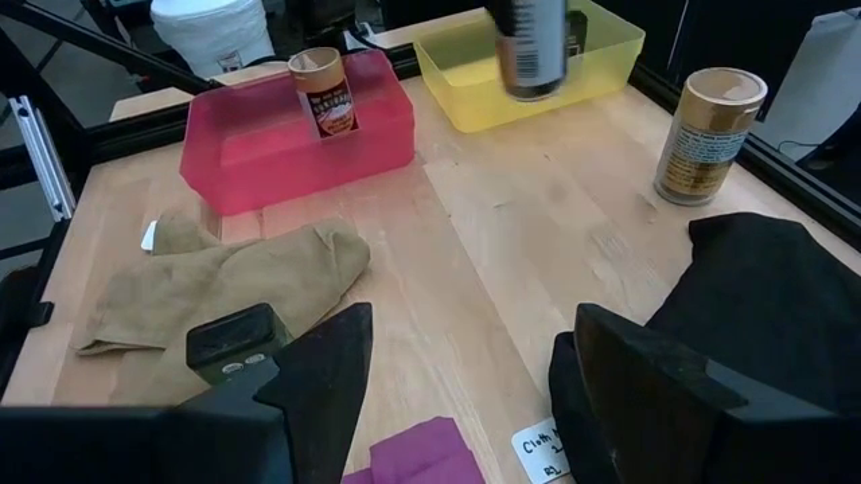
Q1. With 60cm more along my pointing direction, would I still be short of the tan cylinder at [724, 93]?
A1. No

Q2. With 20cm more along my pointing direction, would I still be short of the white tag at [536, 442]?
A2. No

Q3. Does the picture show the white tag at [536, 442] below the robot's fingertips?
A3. Yes

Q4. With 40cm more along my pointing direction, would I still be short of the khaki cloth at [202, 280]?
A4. No

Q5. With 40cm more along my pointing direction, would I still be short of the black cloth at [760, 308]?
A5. No

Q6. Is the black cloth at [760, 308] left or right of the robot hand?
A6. Right

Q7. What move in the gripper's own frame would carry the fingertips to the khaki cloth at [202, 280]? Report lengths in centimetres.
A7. Left by 22.0cm, then down by 11.1cm, then forward by 25.8cm

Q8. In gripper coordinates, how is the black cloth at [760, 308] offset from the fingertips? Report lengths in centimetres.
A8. Right by 21.2cm, then down by 8.9cm, then forward by 16.6cm

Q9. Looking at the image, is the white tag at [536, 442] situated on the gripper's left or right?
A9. Right

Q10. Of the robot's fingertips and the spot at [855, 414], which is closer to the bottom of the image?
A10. The spot at [855, 414]

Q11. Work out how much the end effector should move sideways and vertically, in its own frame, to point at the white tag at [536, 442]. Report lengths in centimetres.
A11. Right by 5.8cm, then down by 17.2cm

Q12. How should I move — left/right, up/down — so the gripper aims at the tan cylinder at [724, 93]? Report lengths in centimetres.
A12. Right by 22.5cm, then up by 4.8cm

